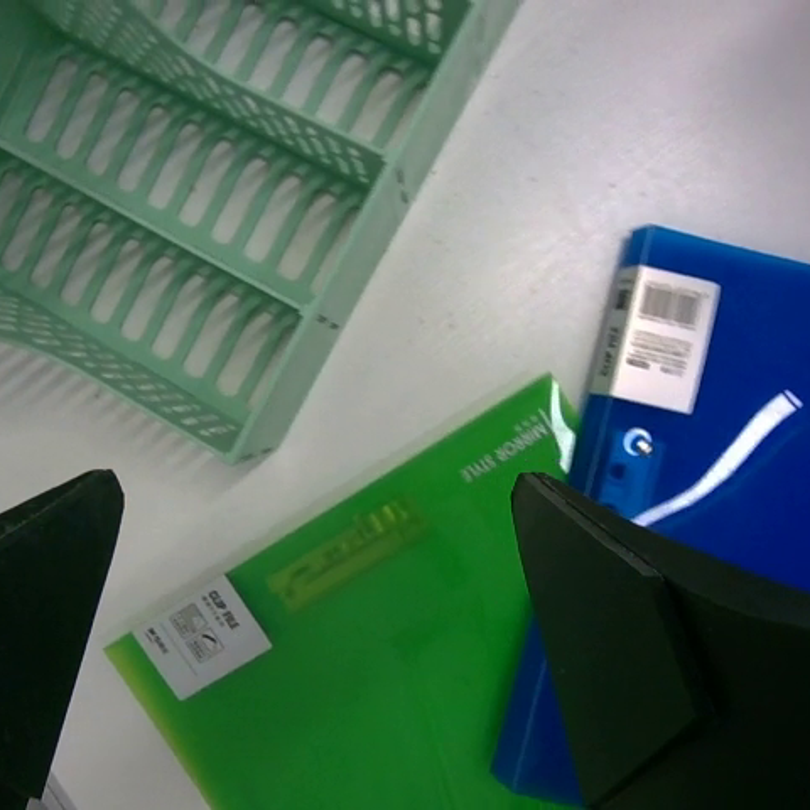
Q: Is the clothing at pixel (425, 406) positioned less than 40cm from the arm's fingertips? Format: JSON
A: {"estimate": null}
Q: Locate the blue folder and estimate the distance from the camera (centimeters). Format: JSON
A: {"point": [758, 422], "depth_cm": 33.9}
